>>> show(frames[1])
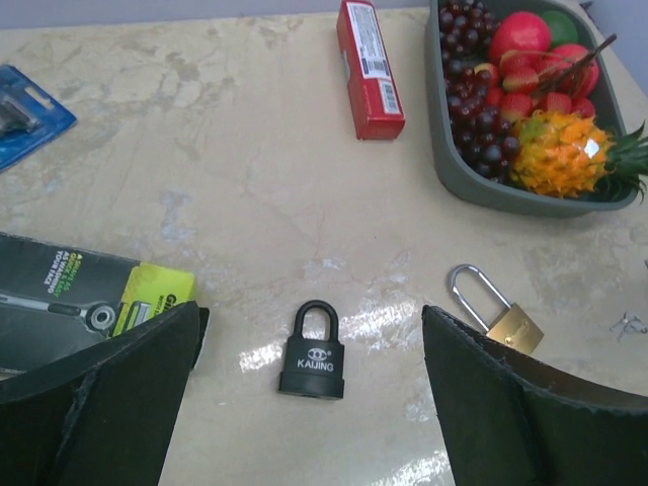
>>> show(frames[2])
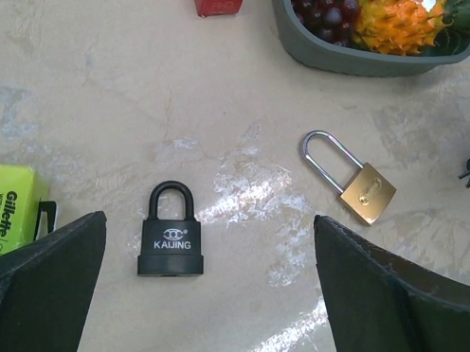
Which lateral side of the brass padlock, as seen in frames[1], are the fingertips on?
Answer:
Left
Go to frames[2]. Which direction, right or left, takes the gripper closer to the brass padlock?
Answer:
Right
